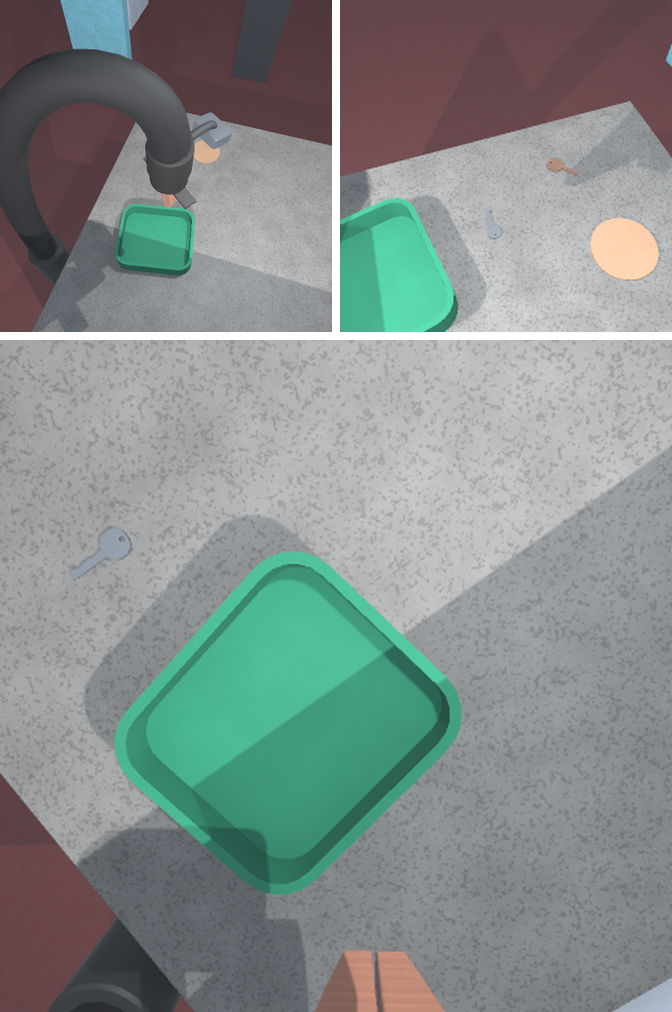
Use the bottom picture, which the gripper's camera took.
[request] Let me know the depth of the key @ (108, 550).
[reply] Depth: 41.8 centimetres.
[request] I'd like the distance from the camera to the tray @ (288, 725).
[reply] The depth is 43.0 centimetres.
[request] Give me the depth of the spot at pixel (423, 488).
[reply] About 40.8 centimetres.
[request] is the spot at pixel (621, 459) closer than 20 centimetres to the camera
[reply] nope
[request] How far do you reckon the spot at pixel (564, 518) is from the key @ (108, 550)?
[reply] About 31.7 centimetres, straight-line.
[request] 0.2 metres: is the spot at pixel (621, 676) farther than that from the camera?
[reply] yep
